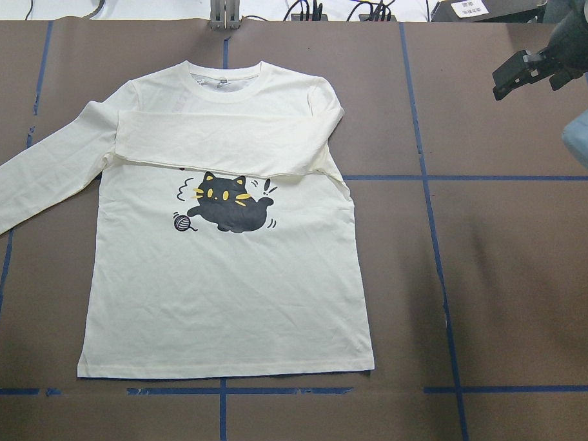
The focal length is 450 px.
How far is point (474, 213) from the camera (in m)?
0.873
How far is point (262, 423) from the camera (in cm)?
73.9
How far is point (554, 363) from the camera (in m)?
0.784
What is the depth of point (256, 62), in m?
0.995
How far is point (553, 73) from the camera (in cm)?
60.7
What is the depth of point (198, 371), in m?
0.763
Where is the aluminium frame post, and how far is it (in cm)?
(224, 14), 99.0 cm
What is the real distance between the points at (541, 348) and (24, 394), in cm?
89.2
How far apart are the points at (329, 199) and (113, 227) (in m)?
0.421
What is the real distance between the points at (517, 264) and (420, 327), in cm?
23.2
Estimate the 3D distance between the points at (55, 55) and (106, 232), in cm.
43.8
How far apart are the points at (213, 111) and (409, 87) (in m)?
0.429
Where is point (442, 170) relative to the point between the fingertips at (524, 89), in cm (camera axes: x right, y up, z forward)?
-3.0, -9.7, 20.9
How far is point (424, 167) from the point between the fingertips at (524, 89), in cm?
24.2
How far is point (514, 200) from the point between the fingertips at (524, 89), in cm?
27.3
